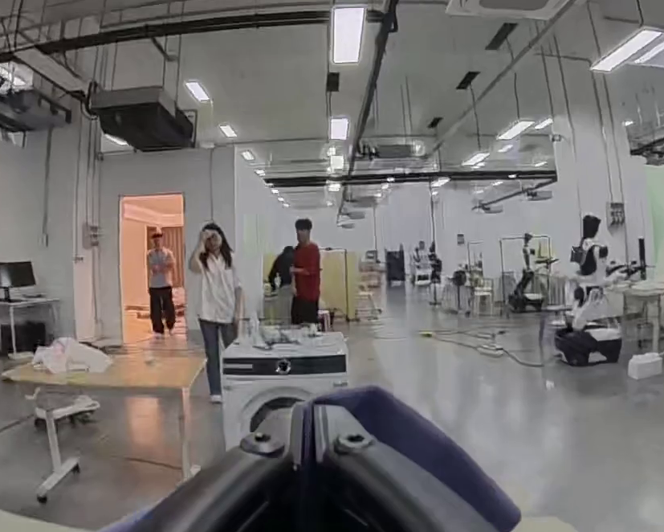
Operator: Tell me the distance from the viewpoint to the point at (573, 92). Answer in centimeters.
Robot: 630.1 cm
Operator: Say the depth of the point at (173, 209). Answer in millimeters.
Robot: 7266 mm
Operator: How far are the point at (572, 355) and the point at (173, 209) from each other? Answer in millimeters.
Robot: 6224 mm
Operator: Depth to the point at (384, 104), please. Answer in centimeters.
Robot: 909.1 cm
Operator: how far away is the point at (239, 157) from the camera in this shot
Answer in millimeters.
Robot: 7310 mm
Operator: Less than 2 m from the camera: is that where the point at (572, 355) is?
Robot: no
